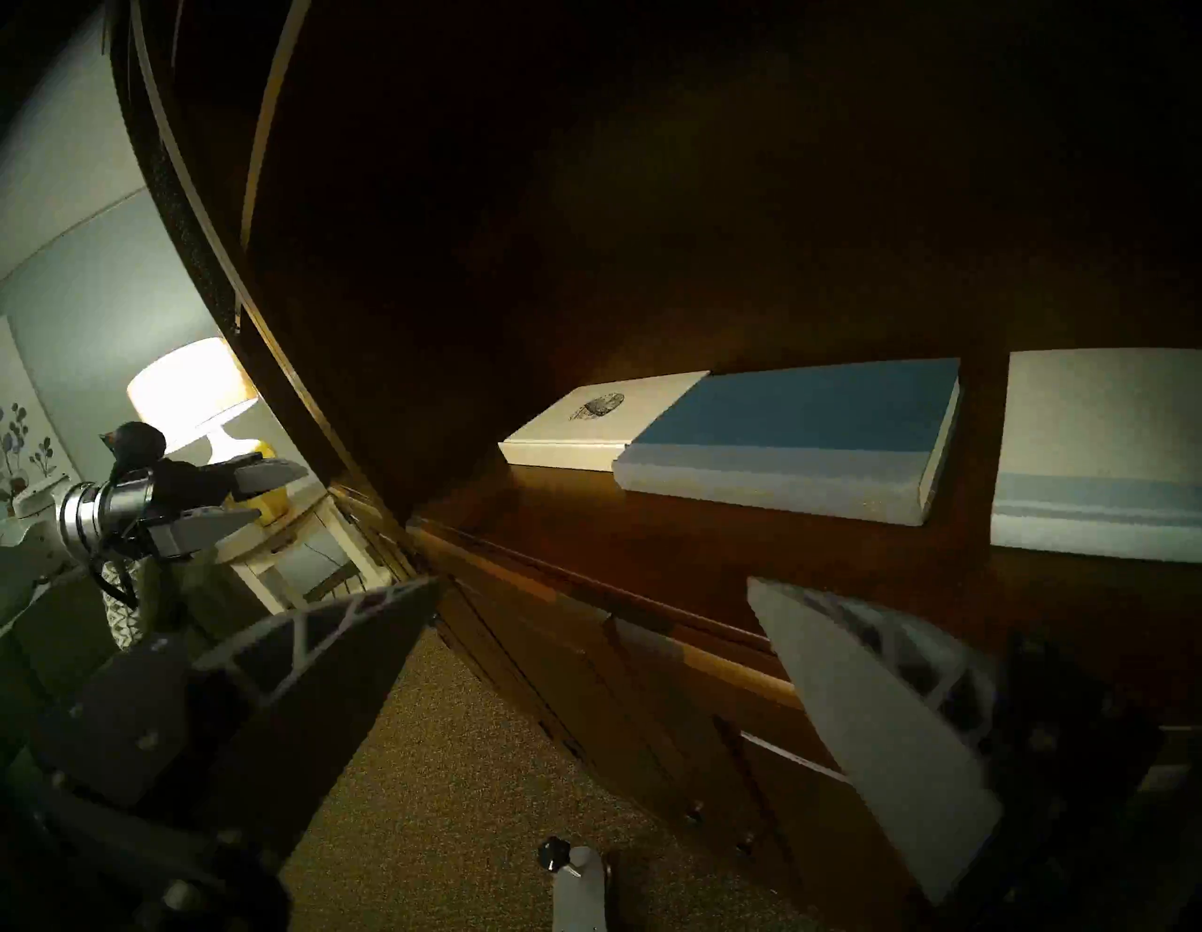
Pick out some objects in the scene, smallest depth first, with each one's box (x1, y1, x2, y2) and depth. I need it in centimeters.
- white and blue book: [613, 358, 960, 525]; 26.8 cm
- dark wooden cabinet: [409, 525, 916, 929]; 29.4 cm
- cream book: [499, 372, 708, 472]; 50.4 cm
- dark wooden cabinet: [110, 0, 1202, 724]; 63.6 cm
- table lamp: [127, 337, 288, 525]; 153.5 cm
- cream wooden side table: [216, 483, 393, 614]; 164.8 cm

